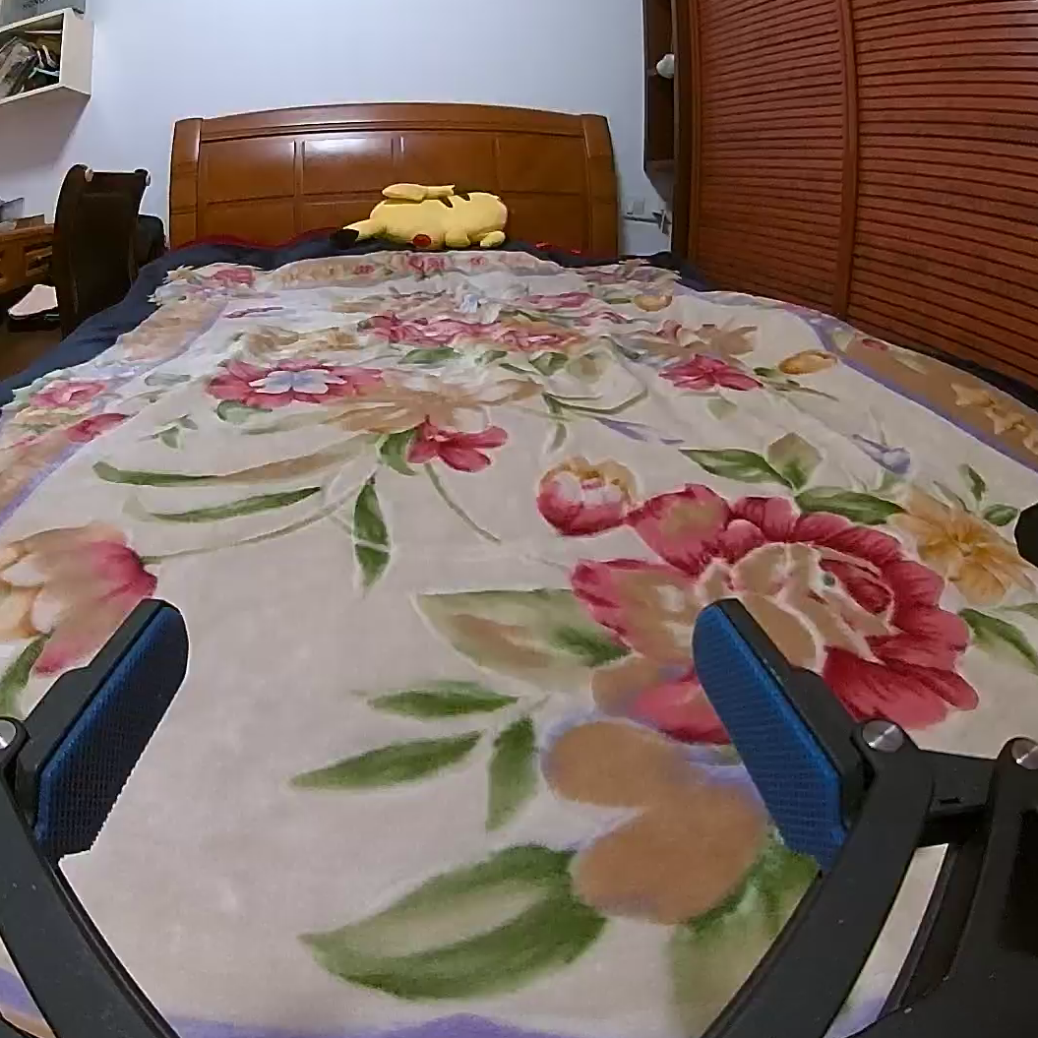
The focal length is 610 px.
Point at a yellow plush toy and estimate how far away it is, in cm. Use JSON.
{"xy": [429, 218], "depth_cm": 162.0}
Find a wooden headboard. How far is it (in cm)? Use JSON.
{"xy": [275, 173], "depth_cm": 171.3}
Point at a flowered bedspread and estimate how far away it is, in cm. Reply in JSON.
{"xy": [440, 795], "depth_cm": 21.2}
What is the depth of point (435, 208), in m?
1.637
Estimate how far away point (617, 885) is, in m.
0.168
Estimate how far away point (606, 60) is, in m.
1.766
